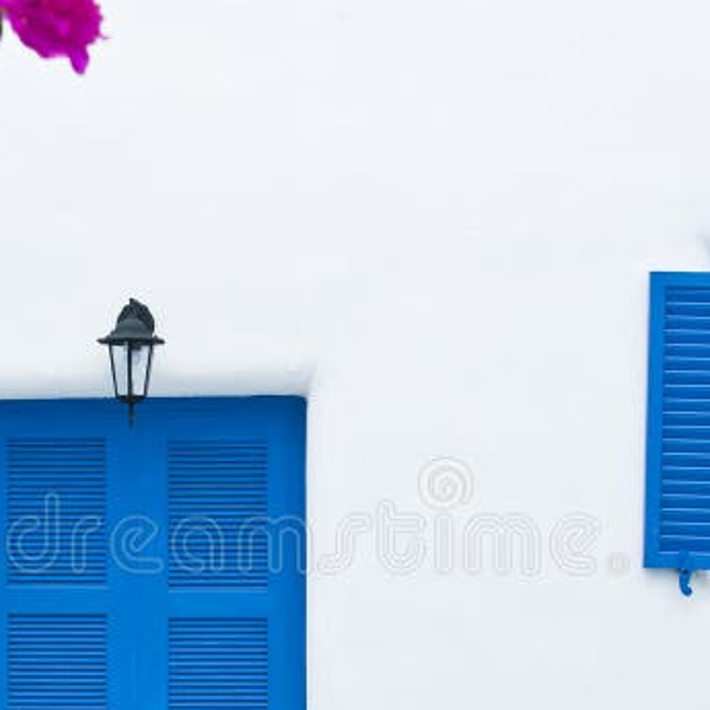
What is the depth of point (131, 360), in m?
3.355
